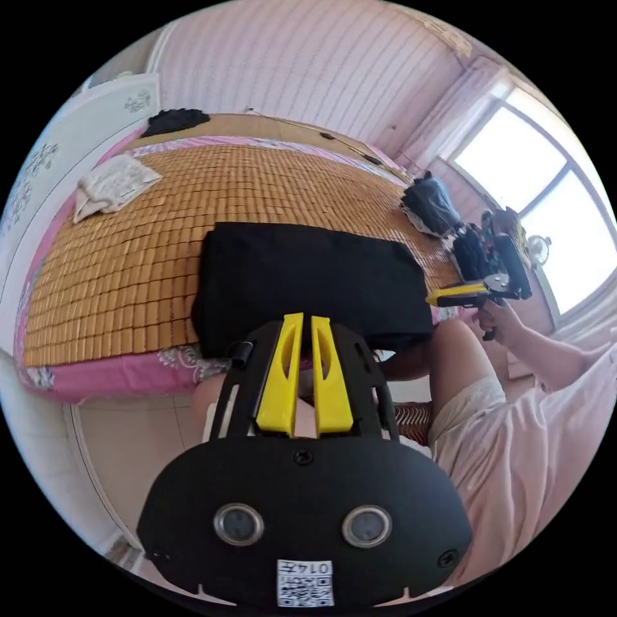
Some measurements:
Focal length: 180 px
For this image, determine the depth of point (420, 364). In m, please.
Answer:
approximately 0.640 meters
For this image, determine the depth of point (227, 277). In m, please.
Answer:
approximately 0.310 meters
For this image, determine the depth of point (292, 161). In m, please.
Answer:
approximately 0.685 meters
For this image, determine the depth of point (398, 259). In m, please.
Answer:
approximately 0.550 meters
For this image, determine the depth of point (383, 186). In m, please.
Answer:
approximately 0.933 meters
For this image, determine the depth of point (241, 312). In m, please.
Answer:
approximately 0.299 meters
